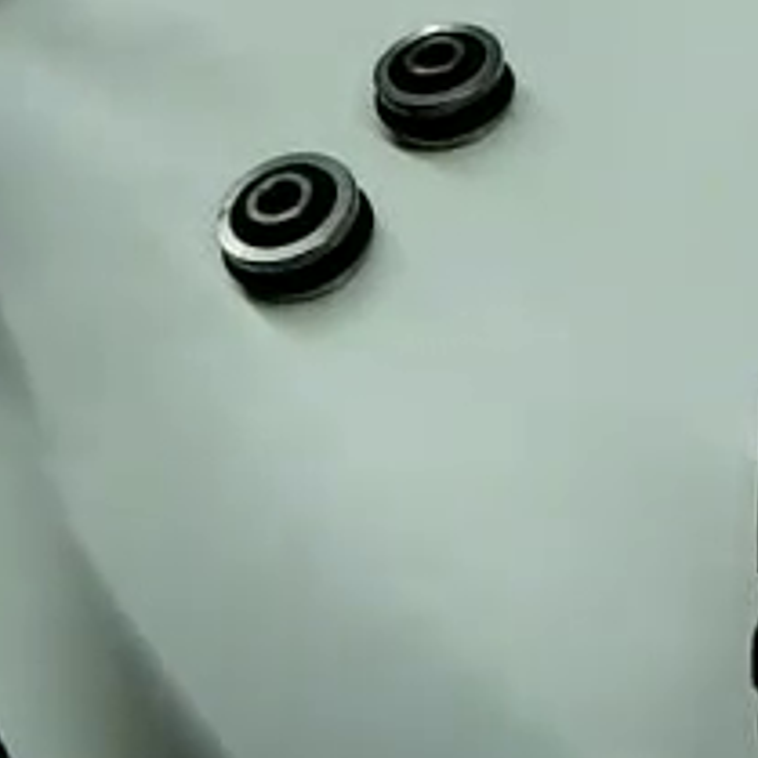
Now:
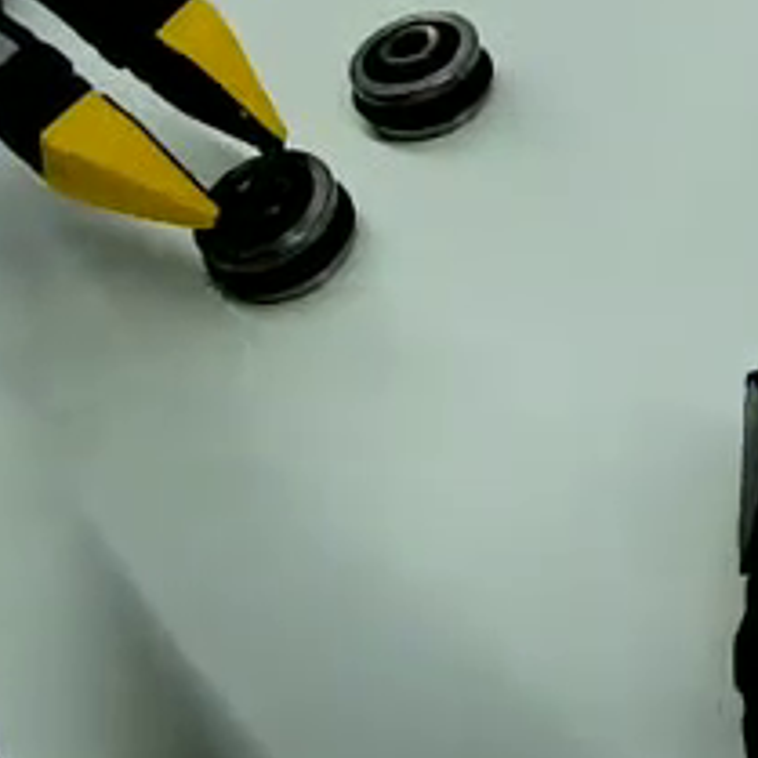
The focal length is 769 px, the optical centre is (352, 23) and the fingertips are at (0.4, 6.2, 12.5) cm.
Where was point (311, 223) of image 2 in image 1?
[333, 227]
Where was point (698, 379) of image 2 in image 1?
[708, 388]
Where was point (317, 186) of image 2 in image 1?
[339, 191]
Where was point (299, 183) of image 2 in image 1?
[320, 187]
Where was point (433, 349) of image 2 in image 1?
[449, 355]
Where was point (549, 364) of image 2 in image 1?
[563, 372]
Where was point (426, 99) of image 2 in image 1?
[449, 111]
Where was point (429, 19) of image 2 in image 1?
[454, 32]
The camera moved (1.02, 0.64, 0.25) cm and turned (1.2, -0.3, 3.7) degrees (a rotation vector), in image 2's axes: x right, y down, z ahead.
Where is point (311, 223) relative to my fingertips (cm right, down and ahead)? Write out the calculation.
Match in image 1: (333, 227)
Lens distortion: small
With the camera's turn undone = (333, 227) rotated by (-1.2, 0.3, -3.7) degrees = (351, 245)
Disparity in x = 351 - 311 = 40 px
Pixels from centre = 351 - 352 = -1 px
Depth = (focal length · move right - pixels from centre · move ahead) / disparity = (769 · 1.02 - (-1) · 0.25) / 40 = (784.38 - (-0.25)) / 40 = 784.63 / 40 = 19.6 cm
Right of the camera = (x - centre x) · depth / focal length = (311 - 352) · 19.6 / 769 = -1.0 cm
Down from the camera = (y - centre y) · depth / focal length = (223 - 23) · 19.6 / 769 = 5.1 cm
Offset = (right, down, depth) - fingertips = (-1.0, 5.1, 19.6) - (0.4, 6.2, 12.5) = (-1.4, -1.1, 7.1) cm
Between the fingers? no
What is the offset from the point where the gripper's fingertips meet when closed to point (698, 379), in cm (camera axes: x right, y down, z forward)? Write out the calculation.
Match in image 1: (708, 388)
Lens distortion: too large to triangulate
Estimated depth ≈ 13.2 cm
Right of the camera ≈ 7.0 cm
Down from the camera ≈ 7.2 cm
Offset = (right, down, depth) - fingertips = (7.0, 7.2, 13.2) - (0.4, 6.2, 12.5) = (6.6, 1.0, 0.7) cm
Between the fingers? no
